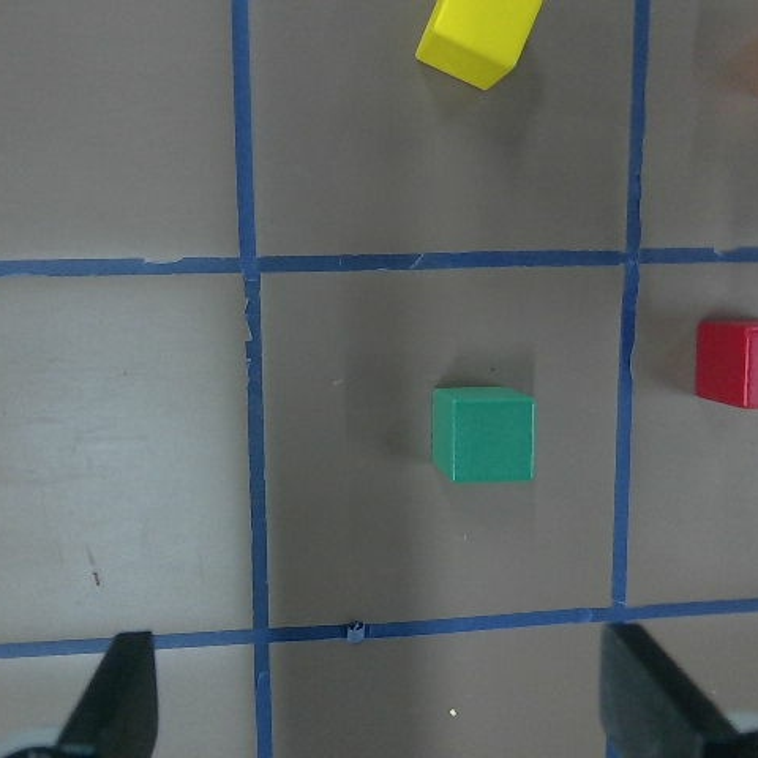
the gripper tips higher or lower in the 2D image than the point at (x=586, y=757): higher
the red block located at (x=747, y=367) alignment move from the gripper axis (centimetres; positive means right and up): (24.2, 3.7)
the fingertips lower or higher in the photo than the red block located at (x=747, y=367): lower
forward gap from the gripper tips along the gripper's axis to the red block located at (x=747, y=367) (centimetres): 27.3
